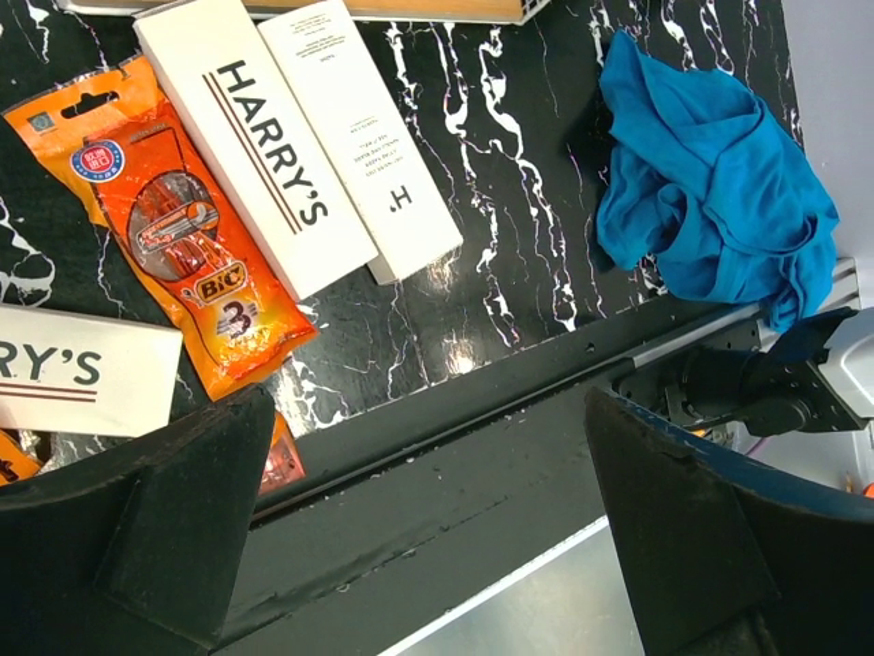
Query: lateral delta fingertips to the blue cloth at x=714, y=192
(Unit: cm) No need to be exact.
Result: 24 cm right
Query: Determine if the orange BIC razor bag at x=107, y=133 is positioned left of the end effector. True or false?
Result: True
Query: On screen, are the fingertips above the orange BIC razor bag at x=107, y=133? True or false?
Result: False
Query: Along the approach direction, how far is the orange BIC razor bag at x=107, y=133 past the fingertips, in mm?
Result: Approx. 174 mm
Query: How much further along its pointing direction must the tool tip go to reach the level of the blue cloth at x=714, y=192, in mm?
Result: Approx. 308 mm
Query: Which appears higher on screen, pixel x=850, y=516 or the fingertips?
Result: The fingertips
